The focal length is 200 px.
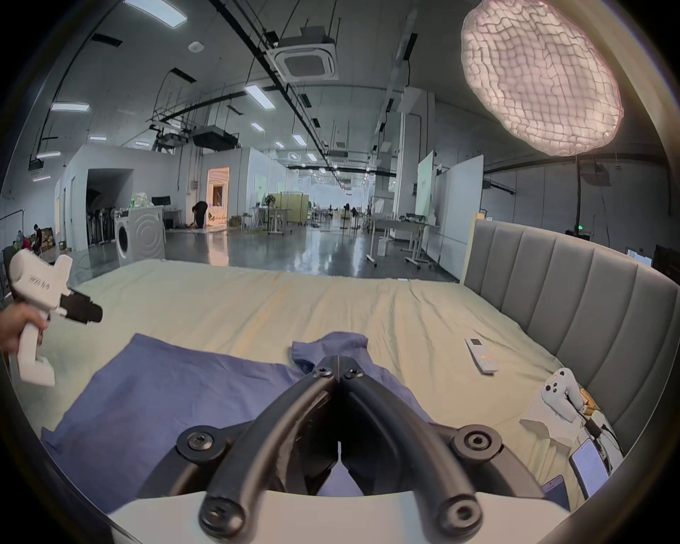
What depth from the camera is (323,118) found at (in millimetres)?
6094

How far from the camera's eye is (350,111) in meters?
5.611

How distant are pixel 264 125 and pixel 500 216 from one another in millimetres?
10097

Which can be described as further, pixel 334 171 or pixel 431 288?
pixel 334 171

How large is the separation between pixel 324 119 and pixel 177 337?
26.978ft

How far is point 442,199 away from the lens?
325.1cm

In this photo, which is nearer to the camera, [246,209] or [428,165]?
[428,165]

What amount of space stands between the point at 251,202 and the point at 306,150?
293.2 centimetres

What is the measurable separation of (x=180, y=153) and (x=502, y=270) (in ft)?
29.356

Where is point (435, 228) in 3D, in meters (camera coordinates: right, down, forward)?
(1.864, -0.851, 3.590)

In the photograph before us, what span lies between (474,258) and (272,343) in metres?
0.938

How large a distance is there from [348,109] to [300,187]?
3.393 metres

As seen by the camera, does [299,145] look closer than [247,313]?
No

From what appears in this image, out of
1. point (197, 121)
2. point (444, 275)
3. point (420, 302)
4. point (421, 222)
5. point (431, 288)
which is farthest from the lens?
point (197, 121)

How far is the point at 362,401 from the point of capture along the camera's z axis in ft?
0.241

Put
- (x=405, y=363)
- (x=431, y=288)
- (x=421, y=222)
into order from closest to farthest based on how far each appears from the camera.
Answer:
1. (x=405, y=363)
2. (x=431, y=288)
3. (x=421, y=222)

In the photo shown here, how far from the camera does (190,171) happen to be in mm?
5350

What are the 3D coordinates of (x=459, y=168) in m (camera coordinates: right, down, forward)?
(1.867, -1.630, 2.520)

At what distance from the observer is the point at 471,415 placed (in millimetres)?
246

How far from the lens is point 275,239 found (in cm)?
468.3

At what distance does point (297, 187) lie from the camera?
684.9 cm

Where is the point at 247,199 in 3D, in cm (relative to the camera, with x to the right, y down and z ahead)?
(-320.6, -251.3, 617.3)

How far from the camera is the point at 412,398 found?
29.2 centimetres
